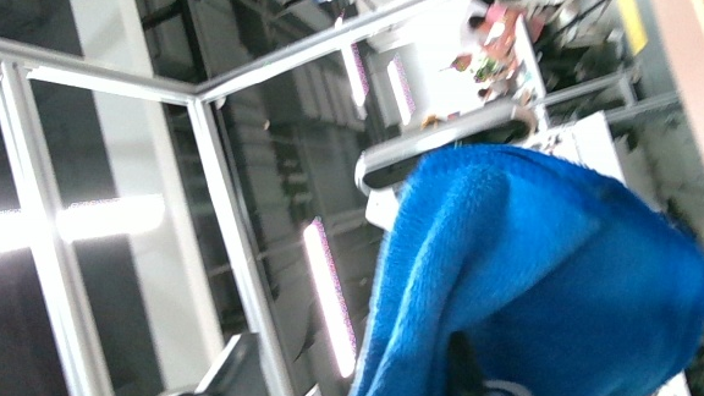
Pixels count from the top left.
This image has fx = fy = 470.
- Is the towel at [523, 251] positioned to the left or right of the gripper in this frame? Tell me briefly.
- The answer is right.
